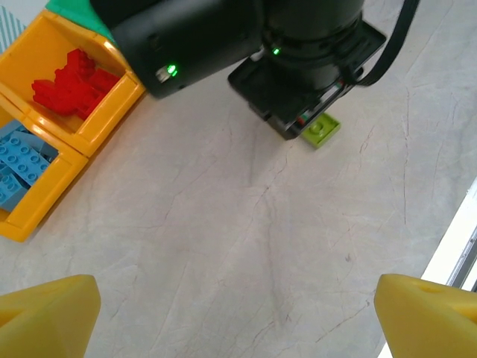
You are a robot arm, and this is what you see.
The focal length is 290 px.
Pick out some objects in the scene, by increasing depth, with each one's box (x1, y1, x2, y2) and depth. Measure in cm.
- orange plastic bin: [0, 95, 88, 242], 32.2 cm
- blue toy brick: [0, 133, 49, 186], 33.8 cm
- blue toy brick: [15, 132, 58, 160], 35.9 cm
- red toy brick: [75, 83, 106, 120], 37.2 cm
- red toy brick: [88, 69, 120, 93], 38.1 cm
- red toy brick: [32, 80, 76, 116], 38.9 cm
- orange plastic bin: [0, 10, 145, 157], 39.4 cm
- red toy brick: [65, 48, 96, 80], 39.7 cm
- red toy brick: [54, 67, 83, 92], 40.3 cm

